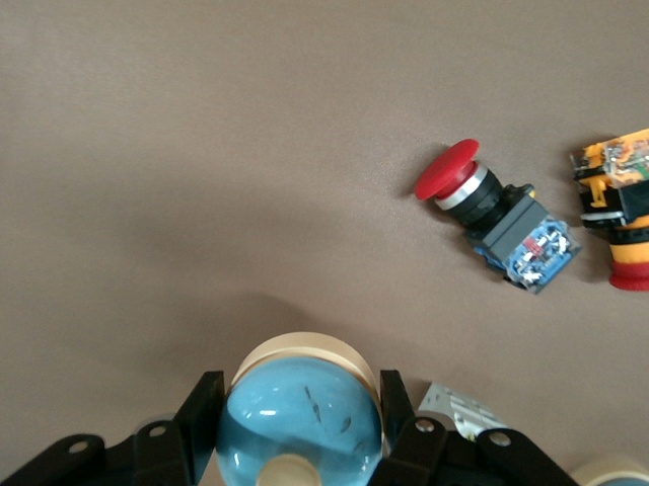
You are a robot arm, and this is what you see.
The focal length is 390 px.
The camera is 0.21 metres above the table.
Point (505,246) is 0.03 metres above the table.
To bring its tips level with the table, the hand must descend 0.06 metres.
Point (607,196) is 0.02 metres above the table.
